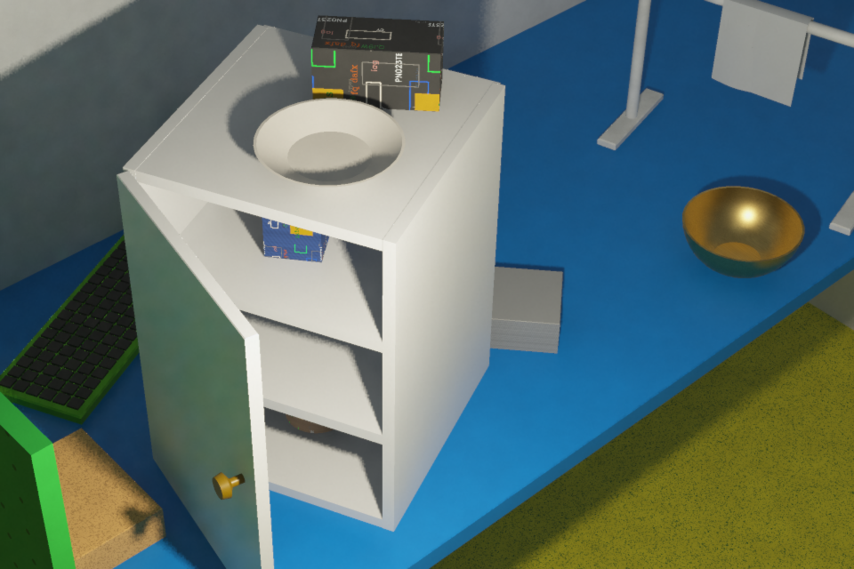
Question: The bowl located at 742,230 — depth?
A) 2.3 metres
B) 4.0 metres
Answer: A

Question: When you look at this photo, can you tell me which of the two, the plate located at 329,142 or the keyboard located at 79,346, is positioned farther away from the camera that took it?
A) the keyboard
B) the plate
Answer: A

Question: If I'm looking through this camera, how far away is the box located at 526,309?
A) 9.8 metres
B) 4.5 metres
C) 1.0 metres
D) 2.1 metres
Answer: D

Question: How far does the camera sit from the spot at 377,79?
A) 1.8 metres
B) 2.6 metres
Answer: A

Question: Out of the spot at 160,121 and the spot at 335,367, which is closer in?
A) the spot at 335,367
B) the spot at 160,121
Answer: A

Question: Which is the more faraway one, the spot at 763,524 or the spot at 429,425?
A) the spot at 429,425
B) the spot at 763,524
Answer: B

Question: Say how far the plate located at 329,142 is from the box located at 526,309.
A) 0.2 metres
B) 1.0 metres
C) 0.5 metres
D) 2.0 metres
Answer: C

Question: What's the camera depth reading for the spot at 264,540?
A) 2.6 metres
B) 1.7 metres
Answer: B

